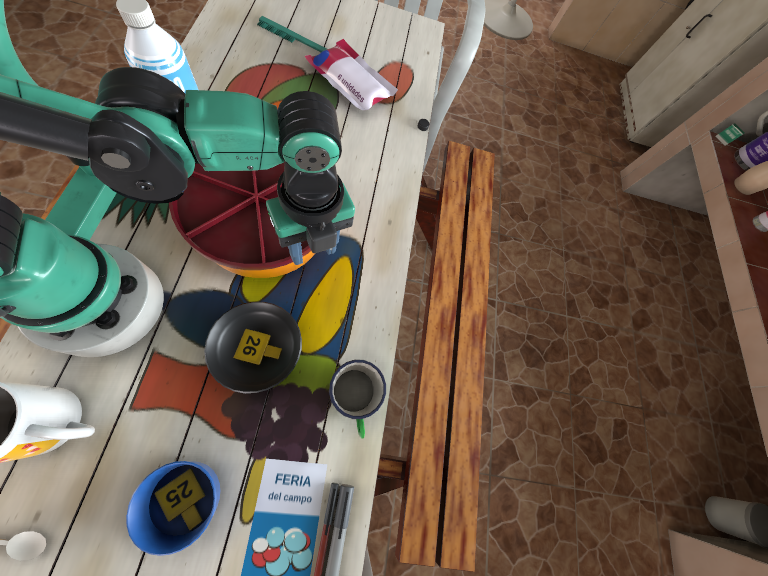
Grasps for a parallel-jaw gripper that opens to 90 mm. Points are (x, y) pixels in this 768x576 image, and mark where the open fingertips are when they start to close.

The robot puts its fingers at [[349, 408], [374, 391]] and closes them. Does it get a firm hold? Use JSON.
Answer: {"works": false, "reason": "too_narrow"}

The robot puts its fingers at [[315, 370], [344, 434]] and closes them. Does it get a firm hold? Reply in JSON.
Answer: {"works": false, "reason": "slips"}

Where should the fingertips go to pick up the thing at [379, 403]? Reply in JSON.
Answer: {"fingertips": [[342, 361], [365, 421]]}

